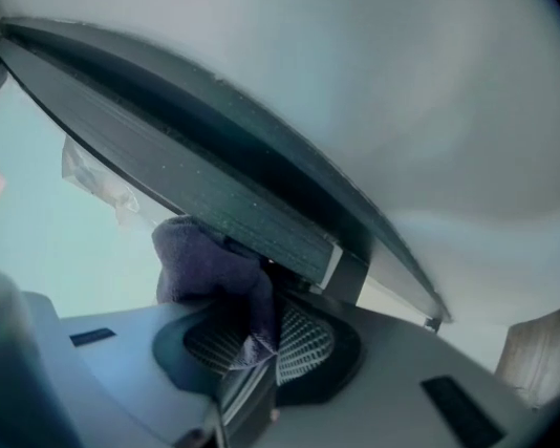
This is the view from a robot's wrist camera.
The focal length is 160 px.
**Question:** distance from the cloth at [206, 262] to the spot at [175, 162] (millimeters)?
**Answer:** About 69 mm

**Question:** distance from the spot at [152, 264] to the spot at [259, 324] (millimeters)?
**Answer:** About 336 mm

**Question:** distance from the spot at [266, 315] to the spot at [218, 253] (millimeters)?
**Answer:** About 55 mm

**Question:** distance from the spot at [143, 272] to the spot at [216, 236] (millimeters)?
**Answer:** About 347 mm

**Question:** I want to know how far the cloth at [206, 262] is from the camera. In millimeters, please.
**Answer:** About 96 mm

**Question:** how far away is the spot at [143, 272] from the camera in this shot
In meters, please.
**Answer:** About 0.284 m

